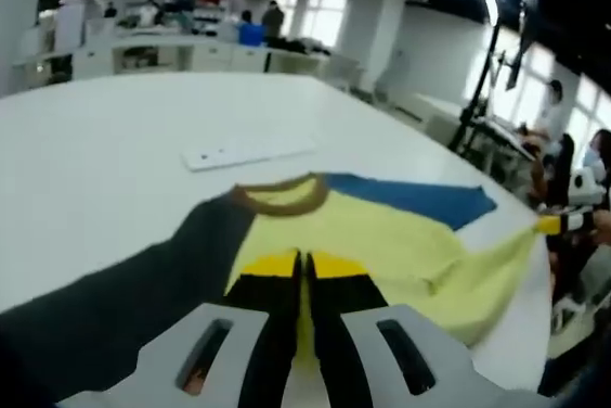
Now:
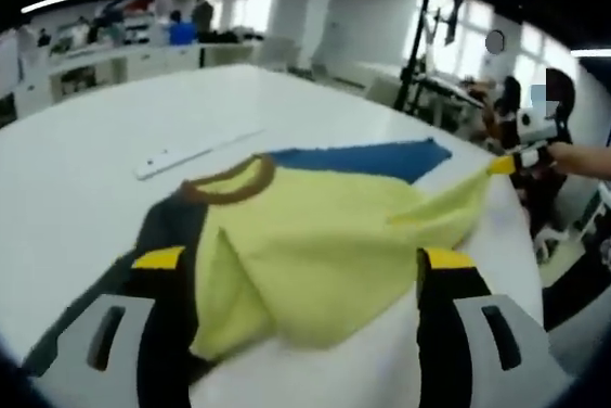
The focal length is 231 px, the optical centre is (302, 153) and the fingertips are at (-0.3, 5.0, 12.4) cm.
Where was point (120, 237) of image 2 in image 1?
[158, 225]
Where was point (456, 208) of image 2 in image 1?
[500, 266]
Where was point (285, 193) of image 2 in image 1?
[335, 219]
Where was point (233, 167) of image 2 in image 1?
[287, 180]
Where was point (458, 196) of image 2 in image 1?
[503, 253]
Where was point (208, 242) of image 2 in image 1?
[248, 254]
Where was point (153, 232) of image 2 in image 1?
[193, 230]
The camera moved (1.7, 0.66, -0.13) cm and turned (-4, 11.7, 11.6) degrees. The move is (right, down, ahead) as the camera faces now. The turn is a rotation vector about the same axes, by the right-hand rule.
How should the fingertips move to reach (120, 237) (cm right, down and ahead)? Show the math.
In image 1: (158, 225)
Lens distortion: too large to triangulate
Depth ≈ 16.9 cm
Right of the camera ≈ -18.5 cm
Down from the camera ≈ 8.5 cm
From the fingertips = (right, down, depth) − fingertips = (-18.5, 8.5, 16.9) − (-0.3, 5.0, 12.4) = (-18.2, 3.5, 4.5) cm
Between the fingers? no
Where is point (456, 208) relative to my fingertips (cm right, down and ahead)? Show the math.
In image 1: (500, 266)
Lens distortion: too large to triangulate
Depth ≈ 26.1 cm
Right of the camera ≈ 21.4 cm
Down from the camera ≈ 7.6 cm
From the fingertips = (right, down, depth) − fingertips = (21.4, 7.6, 26.1) − (-0.3, 5.0, 12.4) = (21.7, 2.6, 13.7) cm
Between the fingers? no
